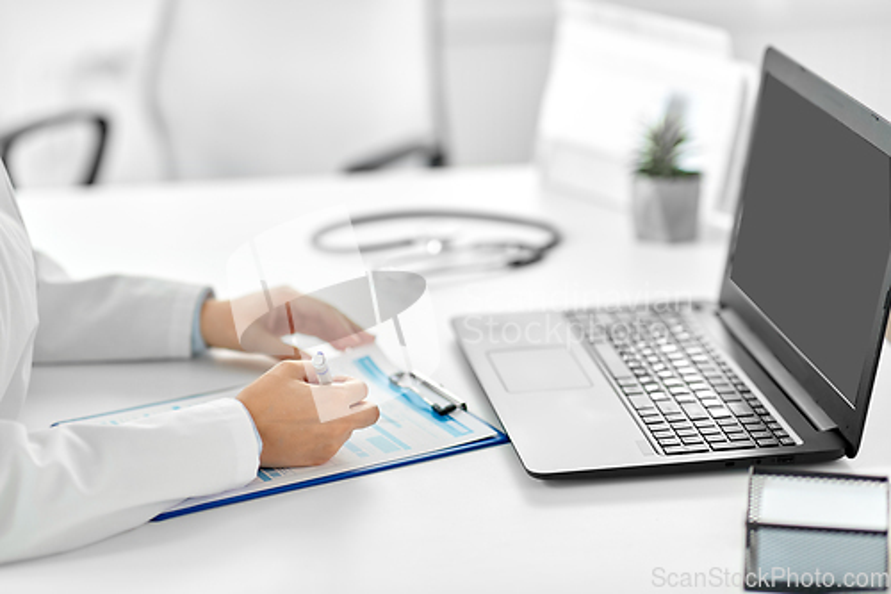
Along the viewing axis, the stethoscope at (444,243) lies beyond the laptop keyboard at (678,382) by 14.8 inches.
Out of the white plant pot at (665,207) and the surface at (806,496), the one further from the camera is the white plant pot at (665,207).
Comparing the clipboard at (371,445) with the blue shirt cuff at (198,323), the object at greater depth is the blue shirt cuff.
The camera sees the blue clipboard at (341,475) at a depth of 37.1 inches.
